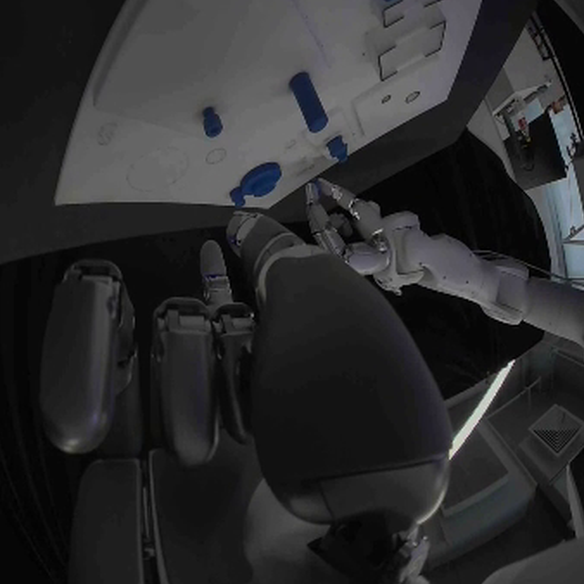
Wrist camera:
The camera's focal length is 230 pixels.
distance from camera to the point at x=265, y=23 (meters)?
=> about 0.095 m
Any idea how far the point at x=201, y=146 is from the point at x=380, y=69 (meters)?
=> about 0.173 m
depth check: the point at x=282, y=156 beyond the point at x=270, y=118? (yes/no)
=> yes
Is distance camera to the point at x=380, y=69 smaller than 0.1 m? (yes/no)
=> no
Tell me how far into the scene the point at x=182, y=116 sits, measured from the camera. Give it in meters.
=> about 0.131 m
Please give distance of the point at x=394, y=111 from the point at x=270, y=118. Give it in meters.
=> about 0.209 m
